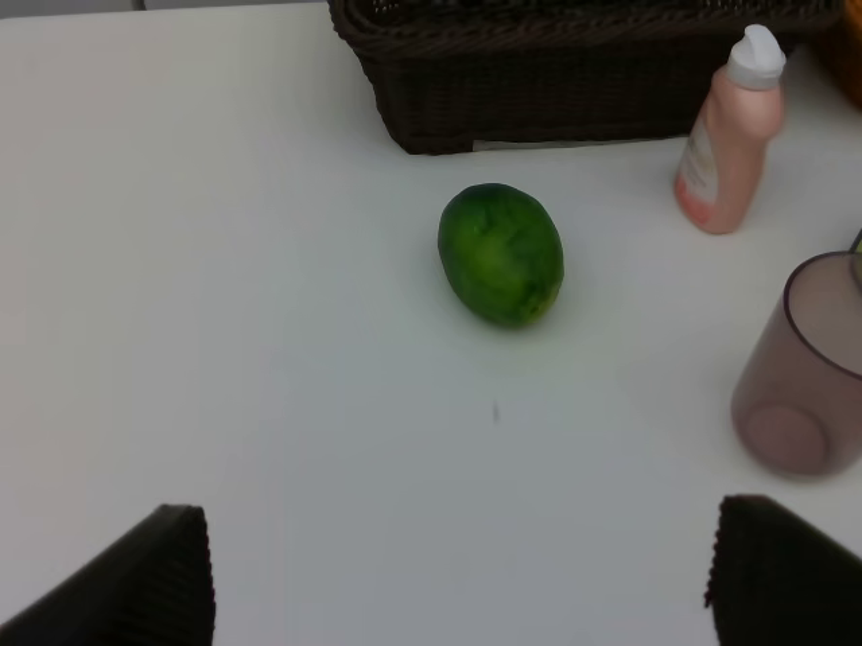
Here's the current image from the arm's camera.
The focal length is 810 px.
Question: Reading the photo row by row from the bottom, which of the mauve cup or the pink white-capped bottle near (727, 141) would you reach first?
Answer: The mauve cup

Question: In image coordinates where x increases rightward, what sign, positive or negative, does the horizontal displacement from the mauve cup to the green round fruit near (499, 255) have?
Answer: Negative

Question: With the camera held level facing north, which way from centre lies the dark brown basket near (579, 81), east or west?
Answer: East

Question: Is the list [the mauve cup, the green round fruit near (499, 255)] already sorted by image x from smallest to largest, with x growing rightward?
Answer: No

Question: If a hand at the photo's centre reaches for the dark brown basket near (579, 81), does it go right or left?
Answer: Right

